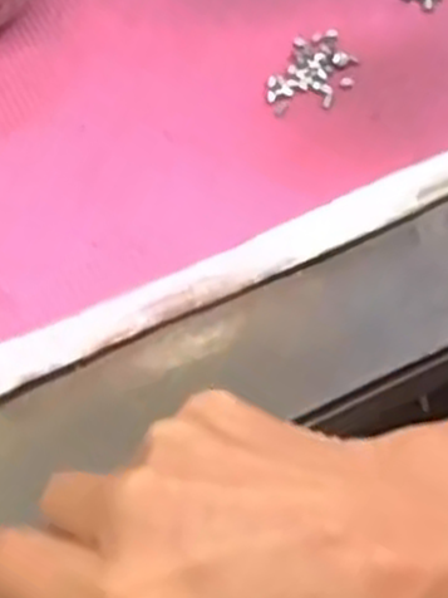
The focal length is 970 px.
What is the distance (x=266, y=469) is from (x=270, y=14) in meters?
0.283

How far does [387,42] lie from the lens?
47.2 centimetres

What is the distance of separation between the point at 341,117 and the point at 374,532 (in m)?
0.246

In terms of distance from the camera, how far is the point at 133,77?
1.502 ft

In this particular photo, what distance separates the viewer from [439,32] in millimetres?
476

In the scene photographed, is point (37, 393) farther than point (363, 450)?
Yes

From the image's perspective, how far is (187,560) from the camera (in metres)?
0.250

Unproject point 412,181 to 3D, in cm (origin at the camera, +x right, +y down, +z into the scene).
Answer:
(8.7, -5.4, 44.3)

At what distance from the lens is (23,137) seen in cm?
44.5

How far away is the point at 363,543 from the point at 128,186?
22.6 cm

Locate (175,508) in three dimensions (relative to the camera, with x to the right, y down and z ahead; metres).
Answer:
(-0.012, 0.051, 0.256)

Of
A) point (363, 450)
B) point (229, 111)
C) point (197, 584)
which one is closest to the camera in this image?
point (197, 584)

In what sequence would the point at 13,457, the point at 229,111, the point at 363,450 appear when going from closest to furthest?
the point at 363,450
the point at 13,457
the point at 229,111

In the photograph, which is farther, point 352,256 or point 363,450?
point 352,256

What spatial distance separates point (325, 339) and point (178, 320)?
6.4 centimetres

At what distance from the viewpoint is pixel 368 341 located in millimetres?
426

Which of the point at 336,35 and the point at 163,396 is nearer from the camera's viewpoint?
the point at 163,396

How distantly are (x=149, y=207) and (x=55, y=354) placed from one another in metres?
0.079

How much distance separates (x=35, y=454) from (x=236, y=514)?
0.558 ft

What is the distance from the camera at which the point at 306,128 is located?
45.4cm

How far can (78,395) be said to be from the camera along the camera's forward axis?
0.410m

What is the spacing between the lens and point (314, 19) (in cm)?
47.8

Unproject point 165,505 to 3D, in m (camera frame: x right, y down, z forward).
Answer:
(-0.015, 0.051, 0.255)
